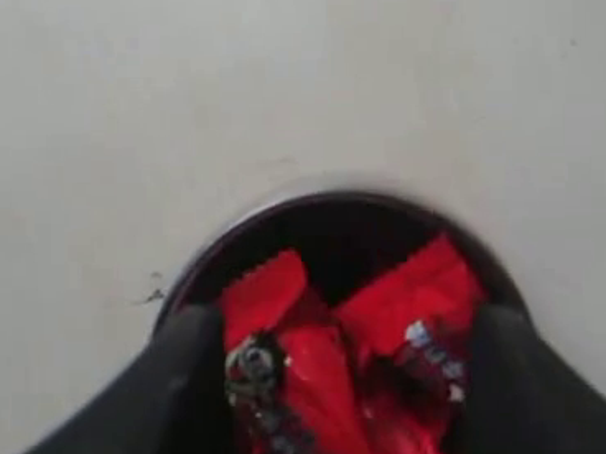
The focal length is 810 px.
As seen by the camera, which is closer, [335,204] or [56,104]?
[335,204]

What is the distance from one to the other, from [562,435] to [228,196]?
14.6 centimetres

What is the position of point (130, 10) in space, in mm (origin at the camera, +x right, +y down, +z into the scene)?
(-47, -59, 219)

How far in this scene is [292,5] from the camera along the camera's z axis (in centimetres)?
21.6

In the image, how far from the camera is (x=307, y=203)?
0.14 meters

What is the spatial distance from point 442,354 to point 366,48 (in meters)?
0.10

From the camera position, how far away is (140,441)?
8.4 centimetres

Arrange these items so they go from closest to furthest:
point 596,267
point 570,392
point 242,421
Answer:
point 570,392
point 242,421
point 596,267

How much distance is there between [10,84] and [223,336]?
139 mm

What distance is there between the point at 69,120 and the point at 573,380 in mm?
164

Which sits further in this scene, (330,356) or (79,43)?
(79,43)

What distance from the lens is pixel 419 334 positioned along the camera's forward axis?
0.473ft

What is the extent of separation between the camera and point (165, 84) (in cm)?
21.9

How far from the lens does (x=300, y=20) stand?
0.22m

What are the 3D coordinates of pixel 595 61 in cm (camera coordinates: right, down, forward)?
(7.8, -4.4, 21.0)

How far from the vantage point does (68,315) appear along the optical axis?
222 mm

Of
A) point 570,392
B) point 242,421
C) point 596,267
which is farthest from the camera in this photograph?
point 596,267

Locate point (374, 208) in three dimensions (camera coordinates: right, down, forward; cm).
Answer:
(1.3, -0.3, 14.3)

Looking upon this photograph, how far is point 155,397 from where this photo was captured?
92 mm

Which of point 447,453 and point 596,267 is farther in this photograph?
point 596,267

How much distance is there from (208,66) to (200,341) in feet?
0.42

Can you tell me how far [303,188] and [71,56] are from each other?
7.2cm

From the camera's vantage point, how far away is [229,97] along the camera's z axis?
0.714 ft
